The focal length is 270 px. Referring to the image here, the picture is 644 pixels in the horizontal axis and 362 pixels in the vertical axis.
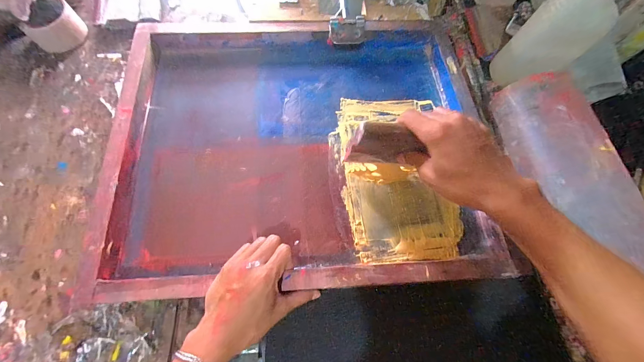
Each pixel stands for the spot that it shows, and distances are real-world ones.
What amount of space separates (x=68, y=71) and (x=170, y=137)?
248 millimetres

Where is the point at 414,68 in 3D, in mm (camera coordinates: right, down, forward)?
(170, -207, 503)

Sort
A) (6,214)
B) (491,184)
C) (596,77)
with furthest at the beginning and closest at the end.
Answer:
(596,77) → (6,214) → (491,184)

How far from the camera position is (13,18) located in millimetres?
436

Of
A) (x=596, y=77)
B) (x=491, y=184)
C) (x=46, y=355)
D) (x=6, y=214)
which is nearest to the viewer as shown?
(x=491, y=184)

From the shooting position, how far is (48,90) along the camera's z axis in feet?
1.515

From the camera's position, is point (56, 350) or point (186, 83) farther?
point (186, 83)

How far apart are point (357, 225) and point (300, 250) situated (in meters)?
0.088

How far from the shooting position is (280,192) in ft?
1.327

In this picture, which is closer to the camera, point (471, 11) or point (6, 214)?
point (6, 214)

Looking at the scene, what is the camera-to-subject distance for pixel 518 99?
416 millimetres

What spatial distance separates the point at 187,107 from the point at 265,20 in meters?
0.221

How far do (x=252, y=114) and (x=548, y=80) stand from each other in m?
0.448

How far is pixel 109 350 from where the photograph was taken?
32.9 cm

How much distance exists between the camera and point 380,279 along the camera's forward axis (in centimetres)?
33.0

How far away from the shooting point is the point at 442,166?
267mm

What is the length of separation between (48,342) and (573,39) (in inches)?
31.68

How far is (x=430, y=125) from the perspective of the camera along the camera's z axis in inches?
10.62

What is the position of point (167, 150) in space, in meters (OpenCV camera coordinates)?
(-0.238, -0.047, 0.421)

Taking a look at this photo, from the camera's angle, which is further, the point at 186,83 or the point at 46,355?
the point at 186,83

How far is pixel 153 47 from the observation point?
0.470 meters

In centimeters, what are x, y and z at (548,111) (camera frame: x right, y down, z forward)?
(32.7, -10.0, 39.5)

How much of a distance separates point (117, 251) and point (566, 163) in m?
0.612
